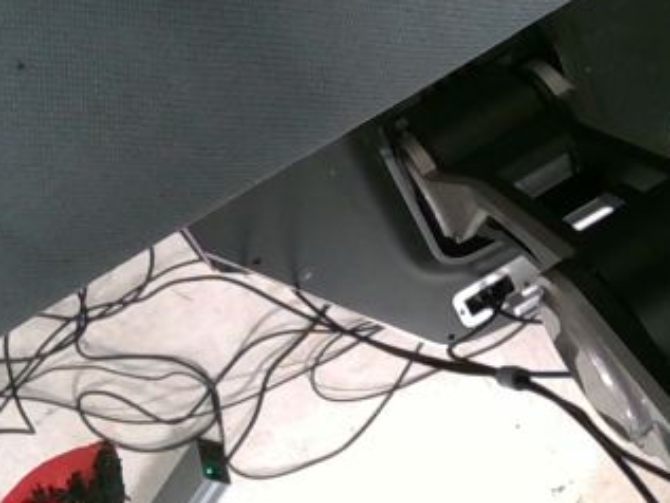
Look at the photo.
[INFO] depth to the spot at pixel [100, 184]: 0.156 m.
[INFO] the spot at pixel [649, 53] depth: 0.859 m.
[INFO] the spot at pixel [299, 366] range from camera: 1.307 m.
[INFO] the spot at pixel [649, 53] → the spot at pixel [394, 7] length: 0.788 m.
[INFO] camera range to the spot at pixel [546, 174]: 0.754 m.
